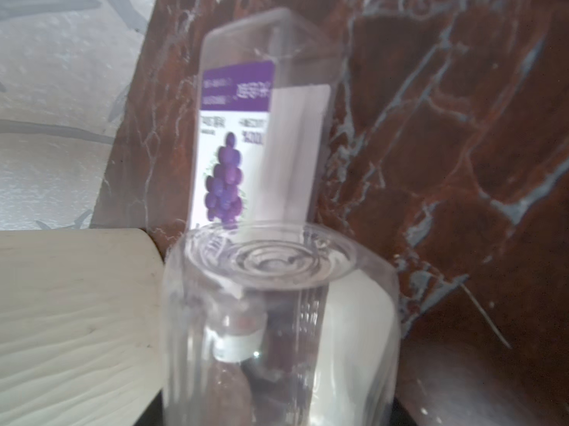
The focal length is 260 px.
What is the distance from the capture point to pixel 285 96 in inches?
4.11

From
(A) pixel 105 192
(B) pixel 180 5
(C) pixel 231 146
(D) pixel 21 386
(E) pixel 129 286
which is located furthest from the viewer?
(A) pixel 105 192

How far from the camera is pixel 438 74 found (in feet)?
0.323

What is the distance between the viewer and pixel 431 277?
102mm

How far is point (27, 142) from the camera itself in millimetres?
375

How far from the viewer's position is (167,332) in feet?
0.372

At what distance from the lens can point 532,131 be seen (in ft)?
0.271

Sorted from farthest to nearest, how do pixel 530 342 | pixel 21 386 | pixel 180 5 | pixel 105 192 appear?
pixel 105 192
pixel 180 5
pixel 21 386
pixel 530 342

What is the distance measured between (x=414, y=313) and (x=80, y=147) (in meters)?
0.524

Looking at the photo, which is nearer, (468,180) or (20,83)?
(468,180)

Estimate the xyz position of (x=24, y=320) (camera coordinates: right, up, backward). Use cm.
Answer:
(-20.4, -7.9, -19.0)

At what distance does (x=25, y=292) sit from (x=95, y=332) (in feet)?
0.204

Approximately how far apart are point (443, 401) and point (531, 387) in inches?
1.11

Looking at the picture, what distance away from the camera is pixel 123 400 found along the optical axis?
22.8cm

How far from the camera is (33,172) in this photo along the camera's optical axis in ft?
1.397

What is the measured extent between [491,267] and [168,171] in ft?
0.856

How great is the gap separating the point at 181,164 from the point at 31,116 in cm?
29.0

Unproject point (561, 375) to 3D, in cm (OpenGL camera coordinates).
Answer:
(8.1, -4.5, -8.0)

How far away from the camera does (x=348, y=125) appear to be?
0.123m

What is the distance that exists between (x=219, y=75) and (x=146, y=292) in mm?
228

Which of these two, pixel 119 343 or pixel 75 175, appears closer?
pixel 119 343

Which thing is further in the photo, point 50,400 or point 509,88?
point 50,400

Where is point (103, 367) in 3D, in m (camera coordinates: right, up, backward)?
(-0.162, -0.130, -0.221)
